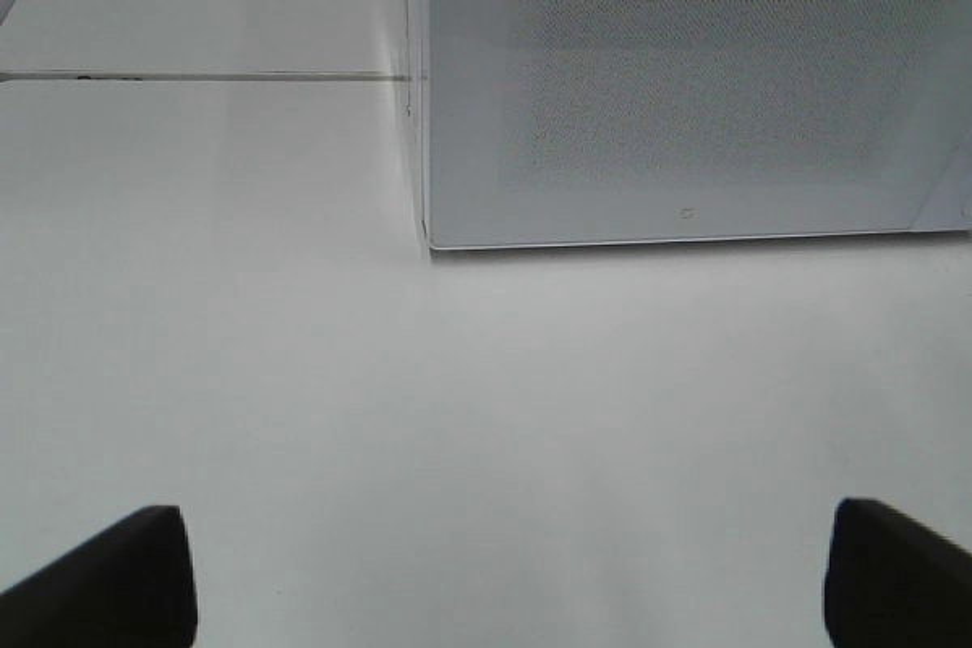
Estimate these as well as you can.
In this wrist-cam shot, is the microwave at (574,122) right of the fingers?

yes

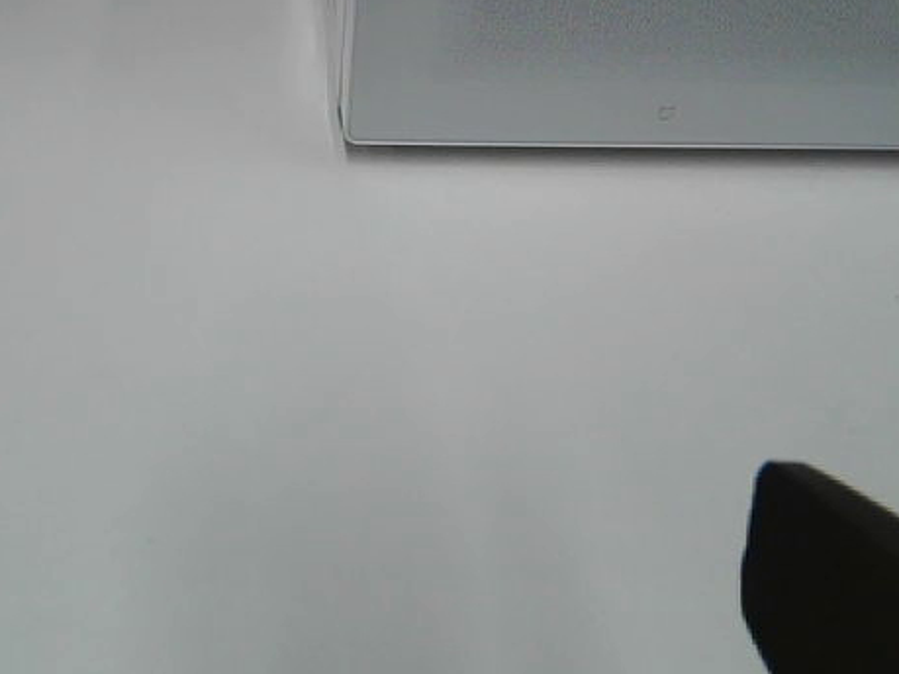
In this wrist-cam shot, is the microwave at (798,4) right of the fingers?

yes

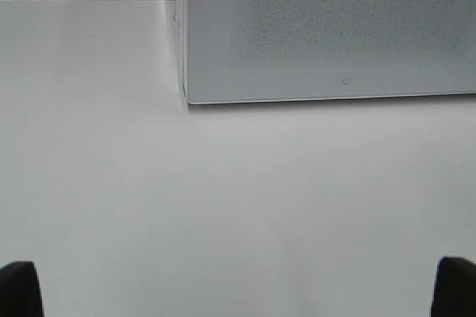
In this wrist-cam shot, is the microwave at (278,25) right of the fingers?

yes

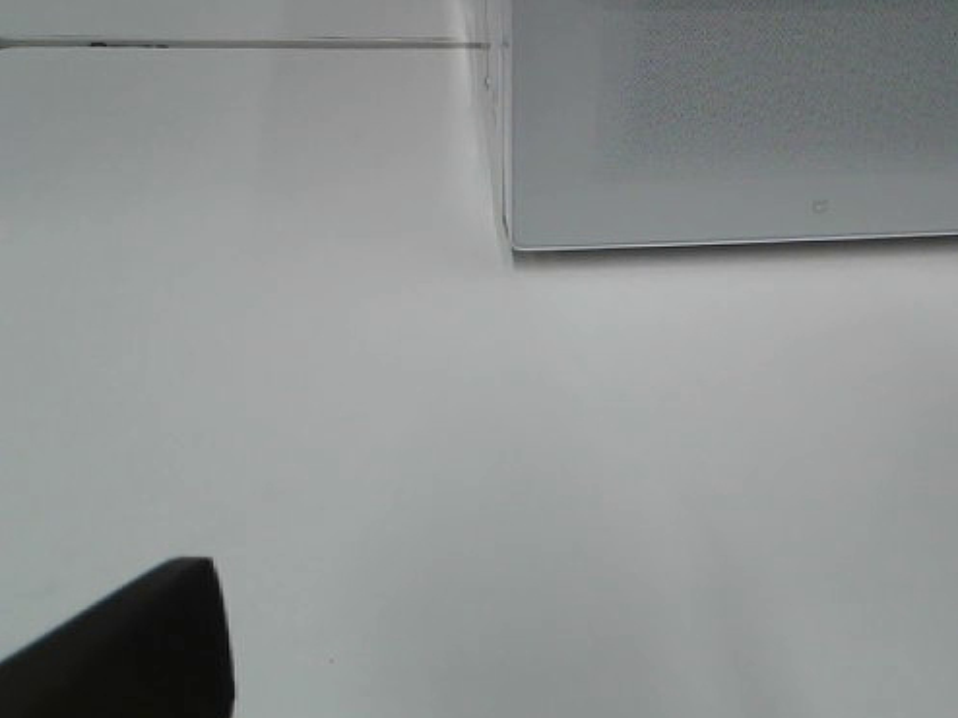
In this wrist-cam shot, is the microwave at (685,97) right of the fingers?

yes

